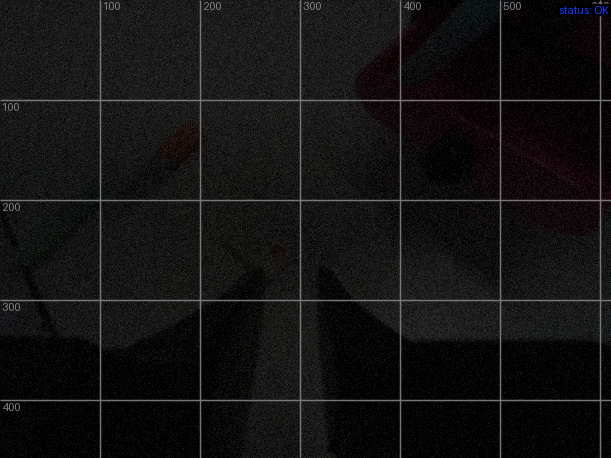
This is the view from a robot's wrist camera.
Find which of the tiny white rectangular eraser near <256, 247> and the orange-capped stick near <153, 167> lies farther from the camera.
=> orange-capped stick
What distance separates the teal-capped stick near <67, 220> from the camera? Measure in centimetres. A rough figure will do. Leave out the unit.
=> 34
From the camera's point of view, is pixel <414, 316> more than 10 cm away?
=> yes
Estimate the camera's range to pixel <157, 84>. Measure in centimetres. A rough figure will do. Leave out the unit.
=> 42
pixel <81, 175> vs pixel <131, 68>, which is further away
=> pixel <131, 68>
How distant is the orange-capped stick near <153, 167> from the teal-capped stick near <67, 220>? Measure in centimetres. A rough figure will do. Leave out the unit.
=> 9
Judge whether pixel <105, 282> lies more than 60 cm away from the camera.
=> no
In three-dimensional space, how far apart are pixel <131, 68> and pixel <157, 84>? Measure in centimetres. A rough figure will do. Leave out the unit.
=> 5
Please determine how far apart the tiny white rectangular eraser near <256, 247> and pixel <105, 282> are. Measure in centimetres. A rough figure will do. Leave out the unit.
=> 14
